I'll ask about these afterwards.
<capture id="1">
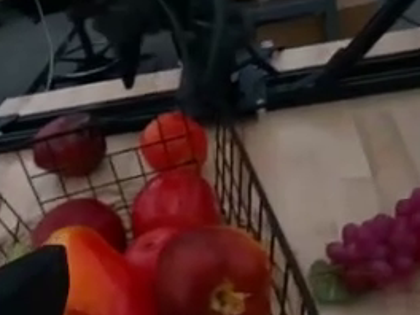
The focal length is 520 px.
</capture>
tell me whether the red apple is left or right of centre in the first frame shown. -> left
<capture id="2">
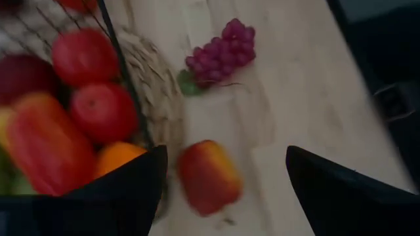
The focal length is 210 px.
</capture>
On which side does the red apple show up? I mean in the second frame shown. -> left
